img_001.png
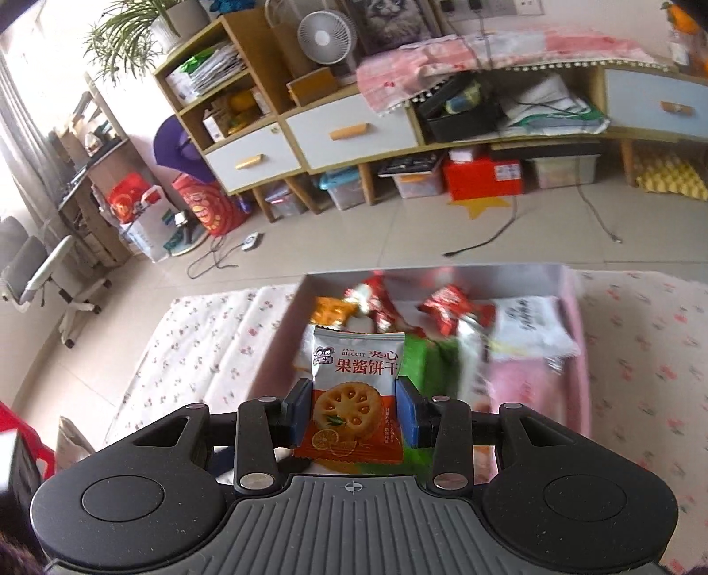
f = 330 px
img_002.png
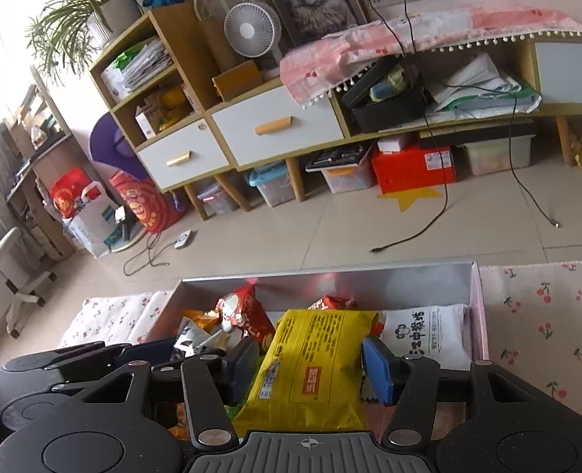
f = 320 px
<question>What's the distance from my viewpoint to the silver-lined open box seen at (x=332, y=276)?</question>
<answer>~22.3 cm</answer>
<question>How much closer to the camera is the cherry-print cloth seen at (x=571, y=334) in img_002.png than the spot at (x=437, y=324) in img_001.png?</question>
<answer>12.9 cm</answer>
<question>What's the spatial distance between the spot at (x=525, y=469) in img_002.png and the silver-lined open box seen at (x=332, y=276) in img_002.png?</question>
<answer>~19.0 cm</answer>
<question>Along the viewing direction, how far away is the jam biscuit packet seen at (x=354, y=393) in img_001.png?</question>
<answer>~12.6 cm</answer>
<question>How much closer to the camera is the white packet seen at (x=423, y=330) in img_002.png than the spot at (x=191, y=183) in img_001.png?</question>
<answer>104.2 cm</answer>
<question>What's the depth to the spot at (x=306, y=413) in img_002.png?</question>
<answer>~12.6 cm</answer>
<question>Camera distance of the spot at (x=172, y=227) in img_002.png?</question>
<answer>~137.2 cm</answer>
